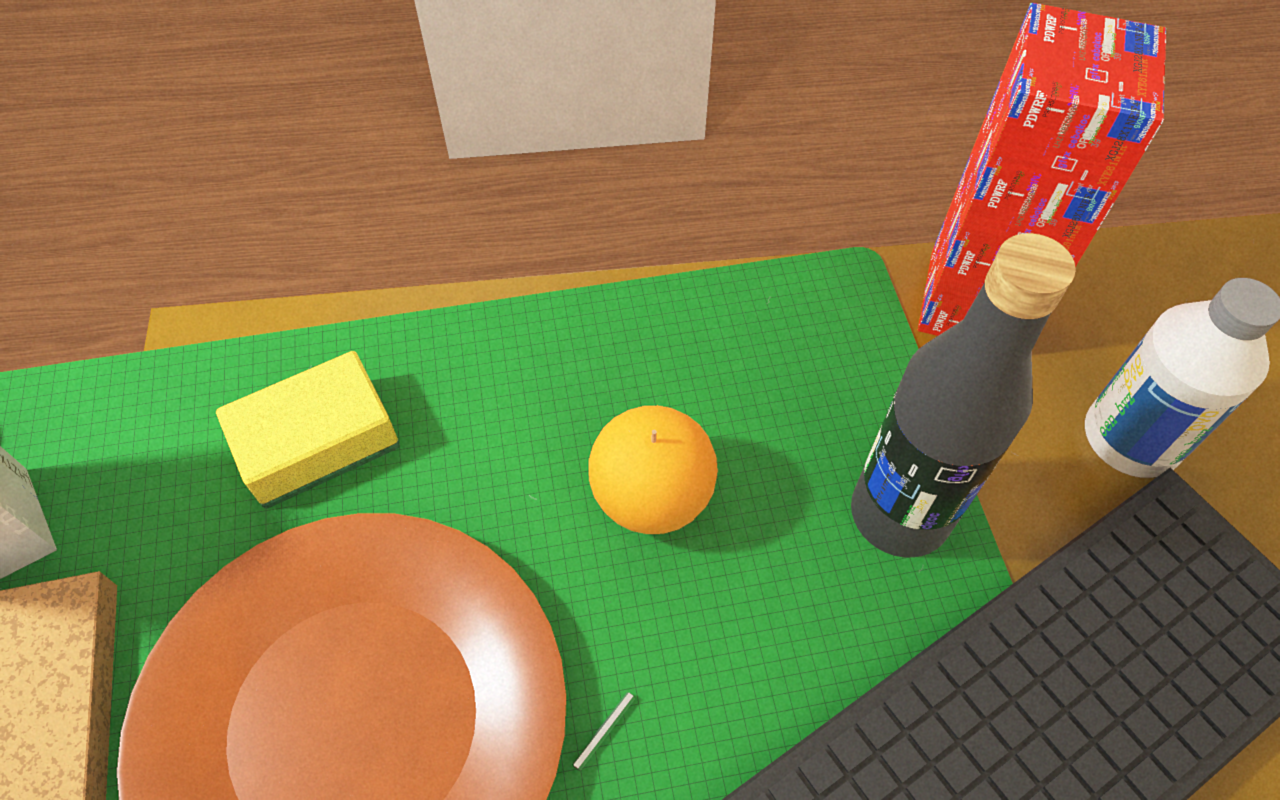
<question>Find the distance between the bottle located at [1184, 379] and the camera.</question>
<answer>52.5 centimeters</answer>
<question>From the camera, how far is the spot at [899, 368]?</question>
<answer>64.1 centimeters</answer>
<question>Which of the spot at [220, 234] and the spot at [901, 737] is at the front, depth-wise?</question>
<answer>the spot at [901, 737]</answer>
<question>Tell me the distance from the viewpoint to the spot at [450, 713].</question>
<answer>52.3 centimeters</answer>
<question>how far between the bottle located at [1184, 379] and the box located at [1049, 147]</question>
<answer>14.3 centimeters</answer>
<question>Find which of the box located at [1049, 147] and the spot at [1169, 88] lies farther from the camera.</question>
<answer>the spot at [1169, 88]</answer>
